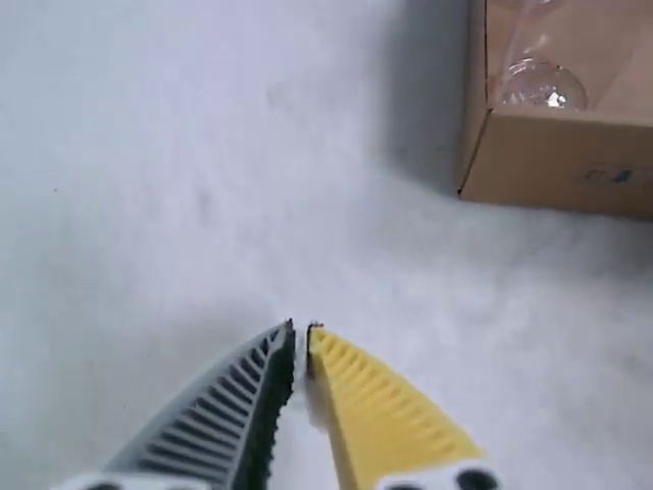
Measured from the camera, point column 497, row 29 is 201 millimetres away.
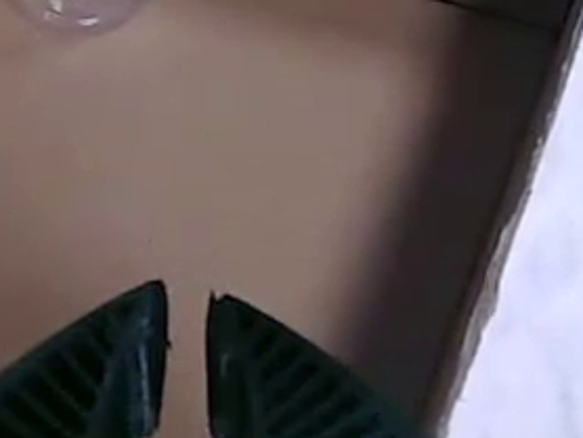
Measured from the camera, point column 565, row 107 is 247 millimetres away.
